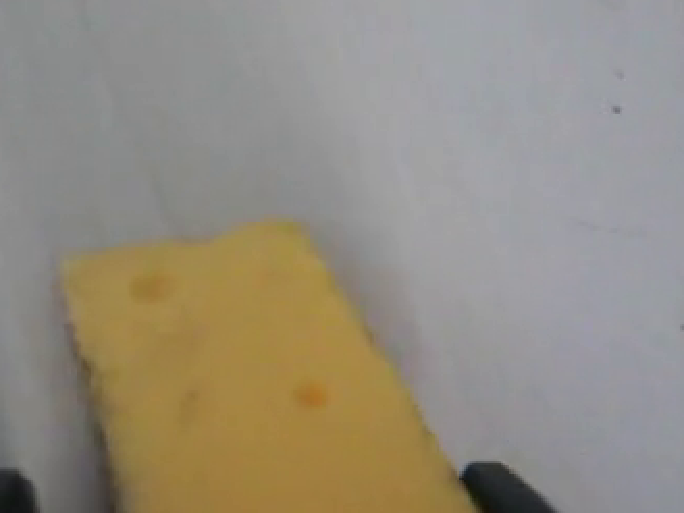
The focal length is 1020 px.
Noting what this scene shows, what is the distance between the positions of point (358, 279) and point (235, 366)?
36 millimetres

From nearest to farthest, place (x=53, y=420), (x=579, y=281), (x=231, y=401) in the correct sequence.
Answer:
(x=231, y=401) → (x=53, y=420) → (x=579, y=281)

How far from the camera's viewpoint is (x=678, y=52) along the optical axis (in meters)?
0.169

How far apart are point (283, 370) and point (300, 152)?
45 millimetres

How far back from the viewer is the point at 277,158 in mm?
148

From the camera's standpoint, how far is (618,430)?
0.494ft

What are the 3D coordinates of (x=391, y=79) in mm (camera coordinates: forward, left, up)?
(156, -7, 27)

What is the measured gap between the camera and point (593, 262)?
0.513 feet

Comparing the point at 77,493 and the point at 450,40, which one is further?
the point at 450,40

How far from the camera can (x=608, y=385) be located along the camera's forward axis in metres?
0.152

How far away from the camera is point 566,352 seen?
0.152 meters

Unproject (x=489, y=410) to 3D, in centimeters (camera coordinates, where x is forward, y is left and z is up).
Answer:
(14.7, -2.1, -2.2)

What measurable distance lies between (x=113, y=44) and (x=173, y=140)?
0.66 inches

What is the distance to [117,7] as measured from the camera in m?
0.148

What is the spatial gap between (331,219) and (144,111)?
31 mm

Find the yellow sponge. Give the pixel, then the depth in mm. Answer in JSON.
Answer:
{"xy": [275, 482], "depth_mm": 101}

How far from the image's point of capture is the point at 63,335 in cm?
13.4

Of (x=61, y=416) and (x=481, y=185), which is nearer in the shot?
(x=61, y=416)
